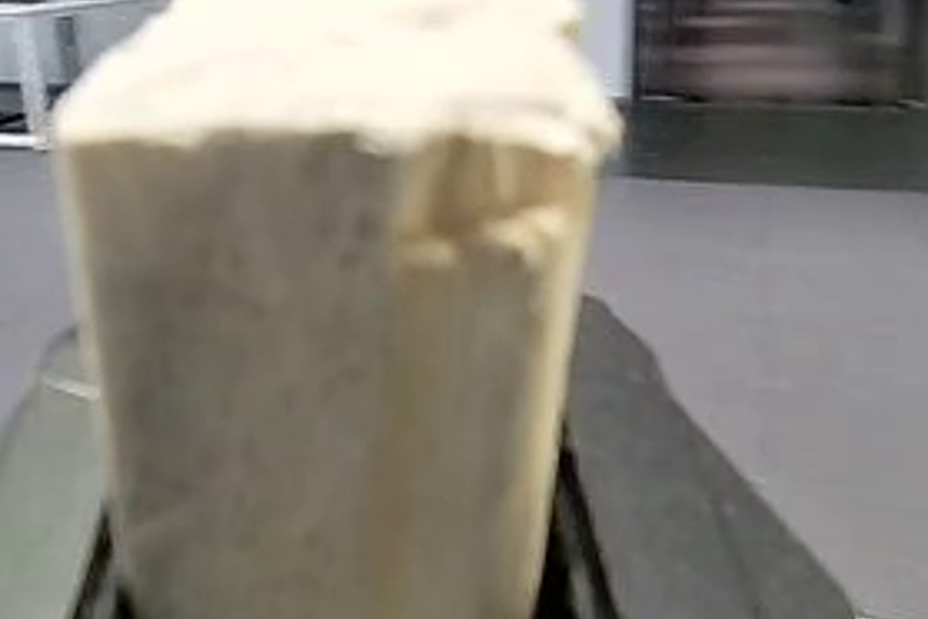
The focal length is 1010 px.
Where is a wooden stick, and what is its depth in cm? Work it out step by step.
Pixel: (354, 567)
Edges: (111, 445), (557, 445)
Span in the image = 557 − 111 = 446 px
Real span ≈ 2.5 cm
Depth = focal length × real span / span in the image = 1010 × 2.5 / 446 = 5.7 cm
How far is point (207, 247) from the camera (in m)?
0.052
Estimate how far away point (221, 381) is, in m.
0.054
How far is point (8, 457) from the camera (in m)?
0.066
